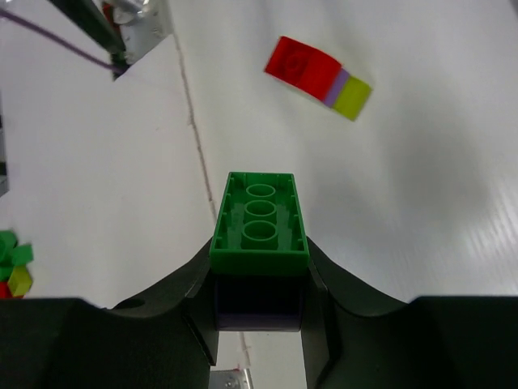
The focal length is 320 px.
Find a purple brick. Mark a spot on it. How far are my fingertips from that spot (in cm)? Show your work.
Where the fingertips would meet: pixel (258, 244), depth ~ 14.9 cm
Purple brick: pixel (341, 80), depth ~ 25.5 cm
Forward = object depth - fingertip depth = 25.5 - 14.9 = 10.6 cm
Right of the fingertips ~ 6.4 cm
Down from the fingertips ~ -11.6 cm
Straight-line distance = sqrt(forward**2 + right**2 + down**2) = sqrt(10.6**2 + 6.4**2 + (-11.6)**2) = 17.0 cm
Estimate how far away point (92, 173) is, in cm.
48.7
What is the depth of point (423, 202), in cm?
25.1
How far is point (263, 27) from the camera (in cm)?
33.7
